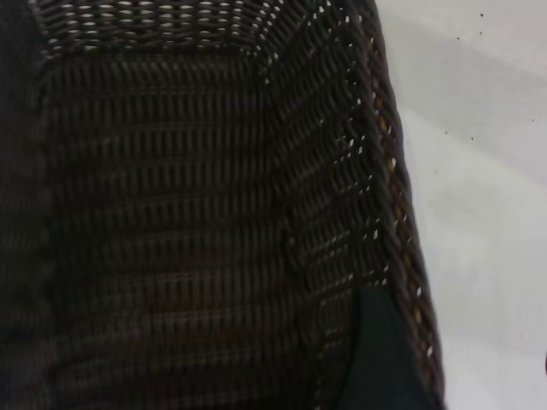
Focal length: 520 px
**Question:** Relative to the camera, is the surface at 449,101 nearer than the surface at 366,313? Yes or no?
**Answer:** No

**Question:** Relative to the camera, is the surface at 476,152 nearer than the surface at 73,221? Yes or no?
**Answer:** No

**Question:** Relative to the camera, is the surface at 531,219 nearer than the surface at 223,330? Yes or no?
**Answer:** No

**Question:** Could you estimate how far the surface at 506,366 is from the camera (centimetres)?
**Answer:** From the lens, the surface at 506,366 is about 33.9 cm away.

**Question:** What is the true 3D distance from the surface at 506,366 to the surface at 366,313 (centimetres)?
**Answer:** The 3D distance between the surface at 506,366 and the surface at 366,313 comes to 26.9 cm.

